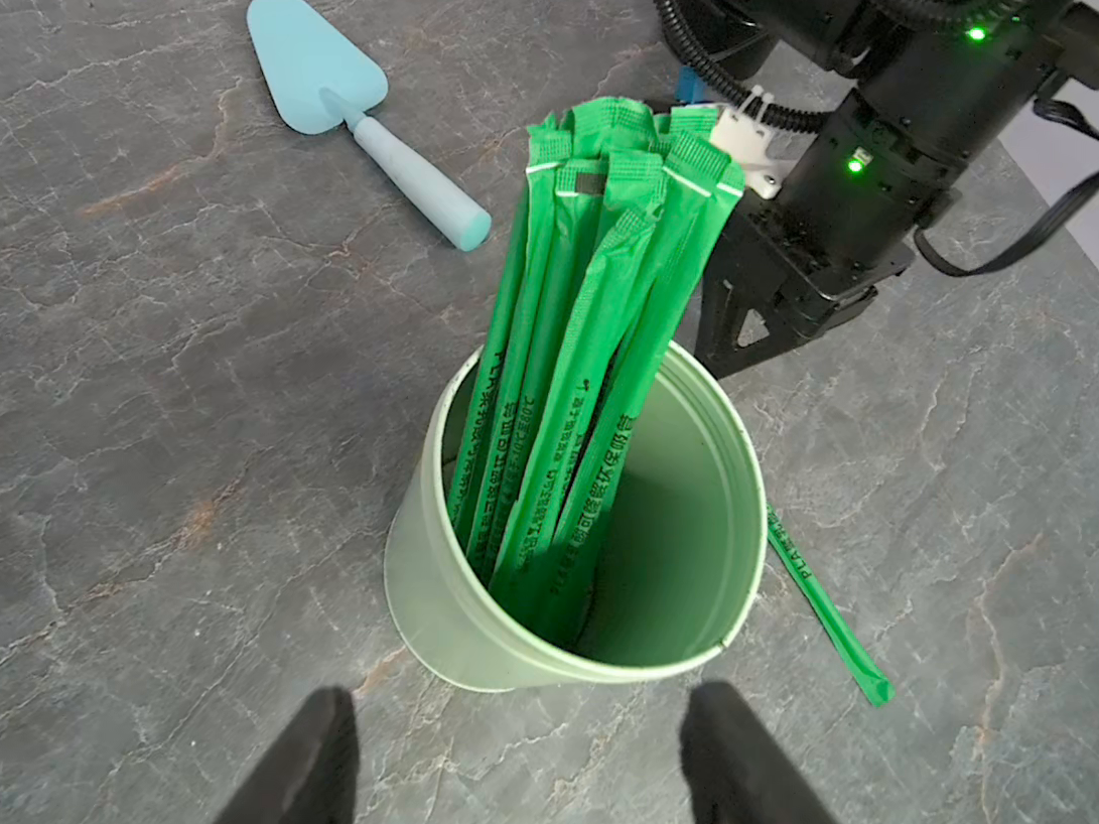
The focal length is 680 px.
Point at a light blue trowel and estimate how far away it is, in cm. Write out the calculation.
Pixel: (323, 82)
Endpoints: (247, 19), (488, 230)
Span in the image = √((488 − 247)² + (230 − 19)²) = 320 px
Actual span ≈ 19.5 cm
Depth = focal length × actual span / span in the image = 680 × 19.5 / 320 = 41.4 cm
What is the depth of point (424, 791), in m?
0.291
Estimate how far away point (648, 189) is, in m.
0.164
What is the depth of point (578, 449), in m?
0.208
